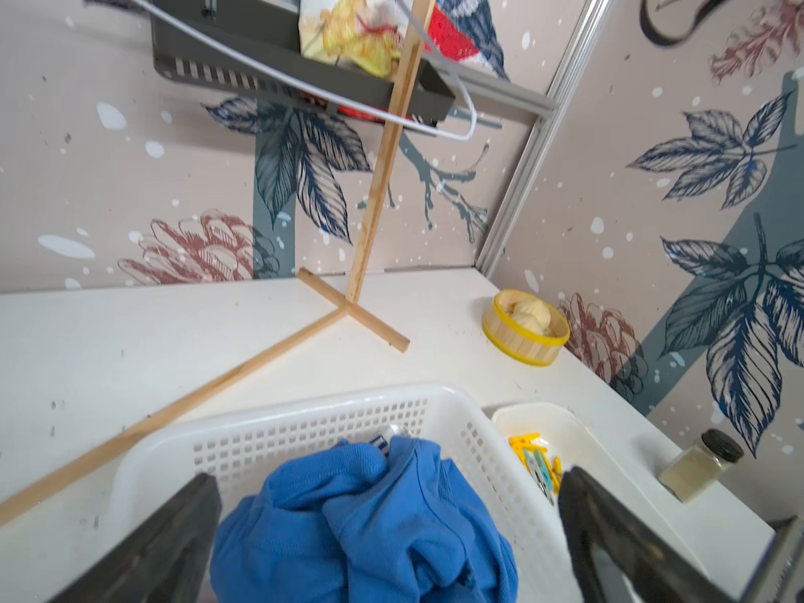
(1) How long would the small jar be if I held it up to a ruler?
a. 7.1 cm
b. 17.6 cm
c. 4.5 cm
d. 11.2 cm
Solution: d
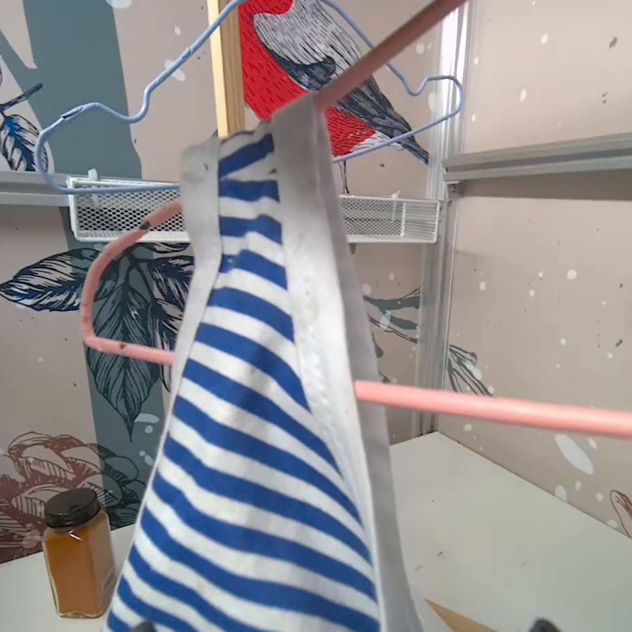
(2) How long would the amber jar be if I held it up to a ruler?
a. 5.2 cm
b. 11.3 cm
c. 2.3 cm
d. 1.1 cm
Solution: b
